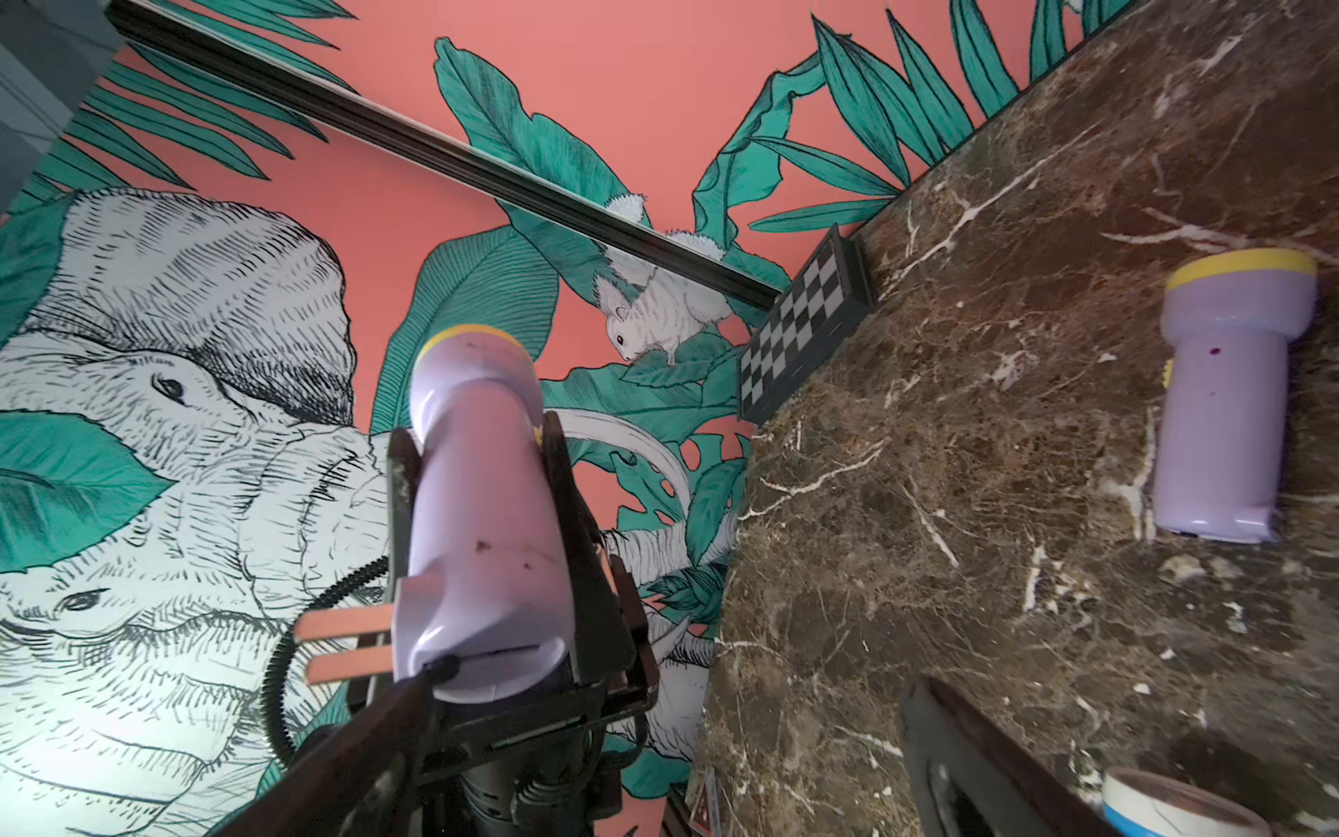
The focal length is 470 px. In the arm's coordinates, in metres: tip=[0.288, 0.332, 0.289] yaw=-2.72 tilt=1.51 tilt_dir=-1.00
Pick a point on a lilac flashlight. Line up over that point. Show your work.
Lilac flashlight: pixel (1215, 385)
Where the gripper would land: right of the picture
Gap right in the picture ≈ 0.087 m, ignoring height (the point only appears left of the landing spot because of the viewpoint)
Gap up in the picture ≈ 0.138 m
Picture right, in the arm's axes = (cos(yaw), sin(yaw)) = (cos(-2.72), sin(-2.72)) = (-0.912, -0.409)
Picture up, in the arm's axes = (-sin(yaw), cos(yaw)) = (0.409, -0.912)
Move = gap right · picture right + gap up · picture up = 0.087 · (-0.912, -0.409) + 0.138 · (0.409, -0.912) = (-0.023, -0.161) m
Target = tip + move = (0.288, 0.332) + (-0.023, -0.161) = (0.265, 0.171) m
Distance to move = √((-0.023)² + (-0.161)²) = 0.163 m
Lined up before the move (within 0.02 m)? 0.163 ≥ 0.02, so no
